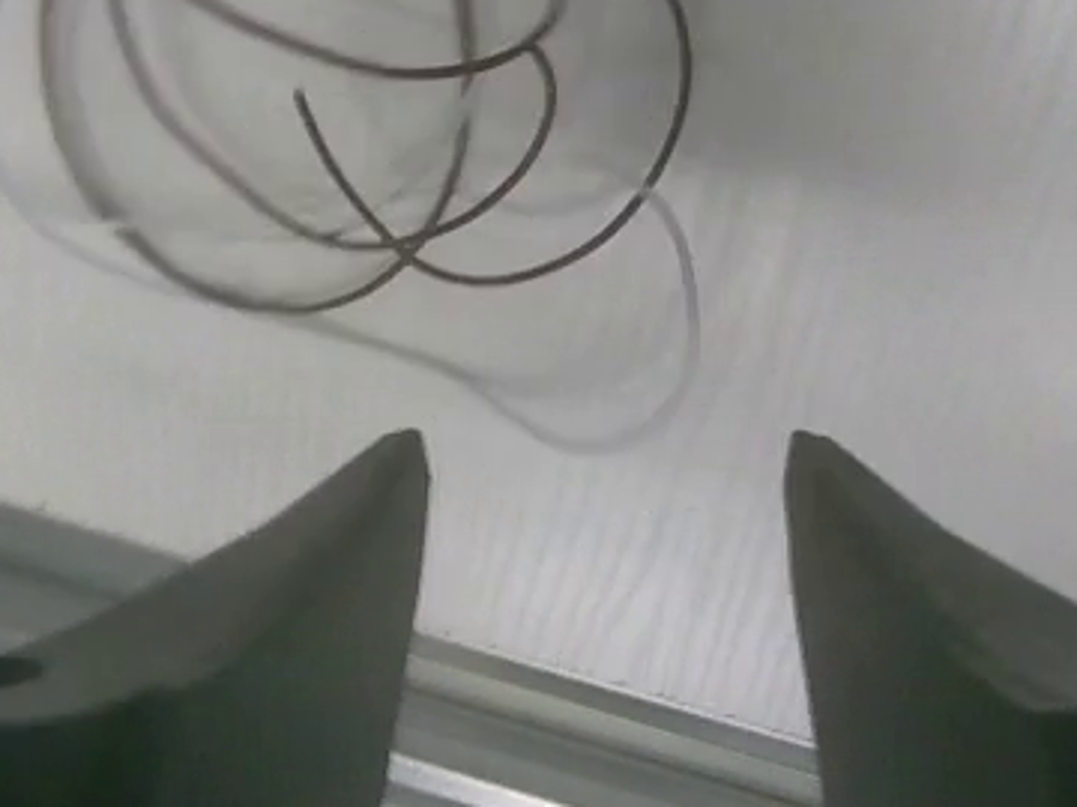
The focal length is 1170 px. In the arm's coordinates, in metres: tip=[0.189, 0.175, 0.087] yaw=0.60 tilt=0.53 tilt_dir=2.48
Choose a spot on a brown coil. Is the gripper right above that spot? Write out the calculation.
Brown coil: pixel (366, 52)
Where the gripper would land: (674, 277)
Gap right in the picture: about -0.057 m
Gap up in the picture: about 0.041 m
Picture right, in the arm's axes = (cos(yaw), sin(yaw)) = (cos(0.60), sin(0.60)) = (0.825, 0.565)
Picture up, in the arm's axes = (-sin(yaw), cos(yaw)) = (-0.565, 0.825)
Move = gap right * picture right + gap up * picture up = -0.057 * (0.825, 0.565) + 0.041 * (-0.565, 0.825) = (-0.070, 0.002) m
New position = tip + move = (0.189, 0.175) + (-0.070, 0.002) = (0.119, 0.177) m
Distance to move = sqrt((-0.070)^2 + 0.002^2) = 0.070 m
Lined up (within 0.02 m)? 0.070 >= 0.02, so no
